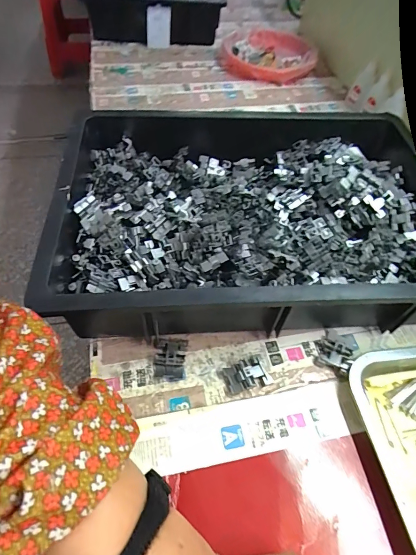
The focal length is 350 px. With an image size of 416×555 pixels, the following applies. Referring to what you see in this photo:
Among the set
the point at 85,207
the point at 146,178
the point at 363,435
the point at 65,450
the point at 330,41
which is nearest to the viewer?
the point at 65,450

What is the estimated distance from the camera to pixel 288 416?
33.6 centimetres

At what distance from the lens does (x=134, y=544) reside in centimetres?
19.7

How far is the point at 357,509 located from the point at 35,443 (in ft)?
0.854

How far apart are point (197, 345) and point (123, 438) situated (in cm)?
16.6

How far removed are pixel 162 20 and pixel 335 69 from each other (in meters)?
0.408

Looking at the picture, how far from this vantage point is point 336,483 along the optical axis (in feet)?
0.990

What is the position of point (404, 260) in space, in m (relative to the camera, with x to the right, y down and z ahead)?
(0.233, -0.020, 0.419)

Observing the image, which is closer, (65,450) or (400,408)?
(65,450)

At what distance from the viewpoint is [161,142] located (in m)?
0.528

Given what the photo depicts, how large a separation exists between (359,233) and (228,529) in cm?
36.2

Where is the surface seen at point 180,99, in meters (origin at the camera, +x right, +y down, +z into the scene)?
(-0.056, -0.360, 0.715)

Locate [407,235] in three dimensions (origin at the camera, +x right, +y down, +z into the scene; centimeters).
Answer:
(24.5, -5.2, 43.5)

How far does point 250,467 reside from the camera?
30.5cm

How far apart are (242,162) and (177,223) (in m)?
0.178

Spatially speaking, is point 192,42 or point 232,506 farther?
point 192,42

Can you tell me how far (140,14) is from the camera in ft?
2.737

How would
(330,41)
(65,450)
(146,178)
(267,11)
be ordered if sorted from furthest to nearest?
(267,11) > (330,41) > (146,178) > (65,450)

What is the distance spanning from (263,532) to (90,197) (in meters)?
0.359

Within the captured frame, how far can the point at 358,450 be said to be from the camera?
0.322 metres

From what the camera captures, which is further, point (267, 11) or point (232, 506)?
point (267, 11)

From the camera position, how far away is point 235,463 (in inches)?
12.06

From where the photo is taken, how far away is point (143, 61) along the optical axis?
0.797 metres
